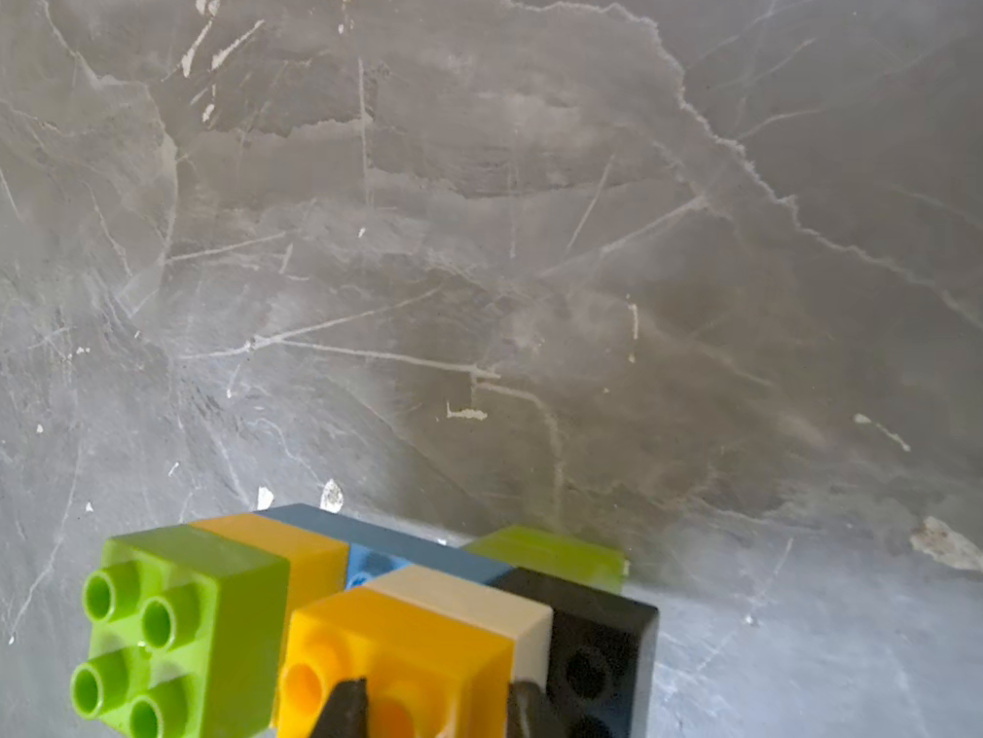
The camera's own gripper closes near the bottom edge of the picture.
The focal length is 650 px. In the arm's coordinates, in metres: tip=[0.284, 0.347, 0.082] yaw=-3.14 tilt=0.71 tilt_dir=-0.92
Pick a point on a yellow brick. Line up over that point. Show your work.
Yellow brick: pixel (425, 648)
Where the gripper would land: (434, 715)
Offset right in the picture: about 0.001 m
Offset up in the picture: about 0.011 m
Picture right, in the arm's axes = (cos(yaw), sin(yaw)) = (cos(-3.14), sin(-3.14)) = (-1.000, -0.002)
Picture up, in the arm's axes = (-sin(yaw), cos(yaw)) = (0.002, -1.000)
Move = offset right * picture right + offset up * picture up = 0.001 * (-1.000, -0.002) + 0.011 * (0.002, -1.000) = (-0.001, -0.011) m
New position = tip + move = (0.284, 0.347) + (-0.001, -0.011) = (0.283, 0.336) m
Length of the move = sqrt((-0.001)^2 + (-0.011)^2) = 0.011 m
Lined up before moving (within 0.02 m)? 0.011 < 0.02, so yes
